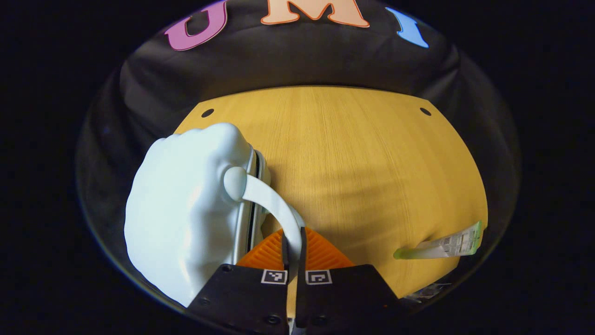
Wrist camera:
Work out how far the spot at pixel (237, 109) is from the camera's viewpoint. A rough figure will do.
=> Around 41 cm.
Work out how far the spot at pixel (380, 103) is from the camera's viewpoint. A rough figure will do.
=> Around 37 cm.
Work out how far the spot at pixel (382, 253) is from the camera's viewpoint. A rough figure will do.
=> Around 18 cm.
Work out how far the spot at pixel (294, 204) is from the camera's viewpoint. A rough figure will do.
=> Around 24 cm.
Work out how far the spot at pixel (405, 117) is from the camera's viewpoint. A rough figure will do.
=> Around 34 cm.
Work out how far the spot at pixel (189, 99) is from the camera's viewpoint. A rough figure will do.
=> Around 43 cm.
